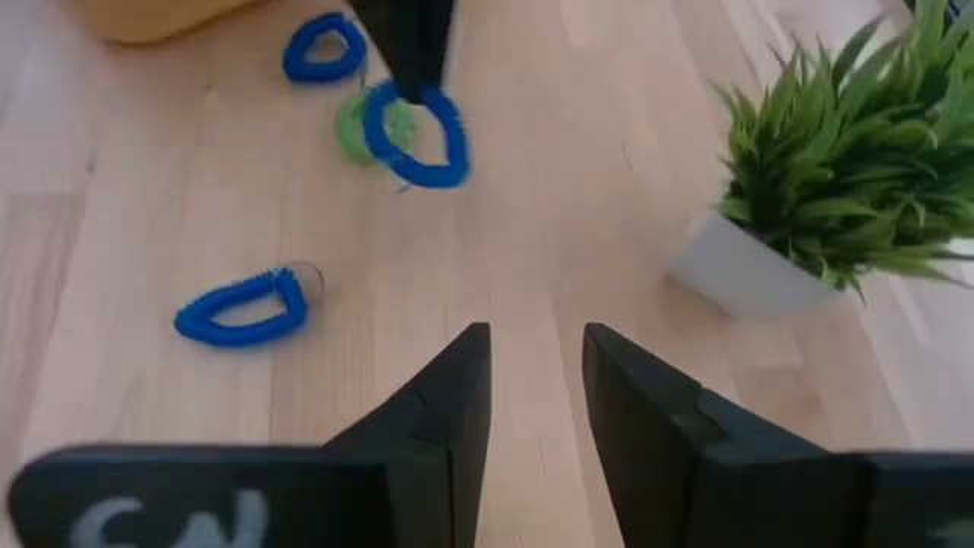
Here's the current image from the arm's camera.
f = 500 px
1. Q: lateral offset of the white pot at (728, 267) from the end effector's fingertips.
10.7 centimetres to the right
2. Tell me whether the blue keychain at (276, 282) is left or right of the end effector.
left
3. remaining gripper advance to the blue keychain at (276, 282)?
12.5 centimetres
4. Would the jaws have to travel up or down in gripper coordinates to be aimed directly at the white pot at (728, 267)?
down
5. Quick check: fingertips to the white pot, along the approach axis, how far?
13.2 centimetres
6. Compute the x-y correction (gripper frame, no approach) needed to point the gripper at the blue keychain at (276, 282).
11.2 centimetres to the left / 3.2 centimetres down
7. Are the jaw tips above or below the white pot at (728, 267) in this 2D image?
below
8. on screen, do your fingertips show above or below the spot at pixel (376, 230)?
below
